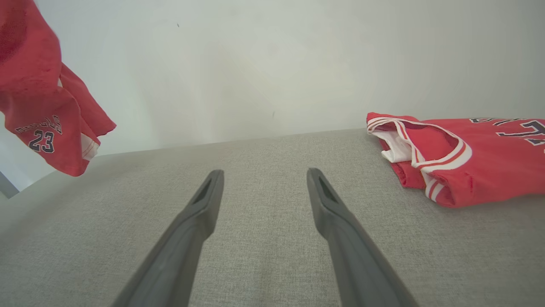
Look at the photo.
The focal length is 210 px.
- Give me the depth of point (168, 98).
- around 57.2 centimetres
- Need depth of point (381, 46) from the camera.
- around 44.0 centimetres
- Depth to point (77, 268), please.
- around 20.9 centimetres
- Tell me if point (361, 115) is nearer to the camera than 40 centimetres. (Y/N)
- N
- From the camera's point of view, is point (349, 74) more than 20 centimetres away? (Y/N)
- Y
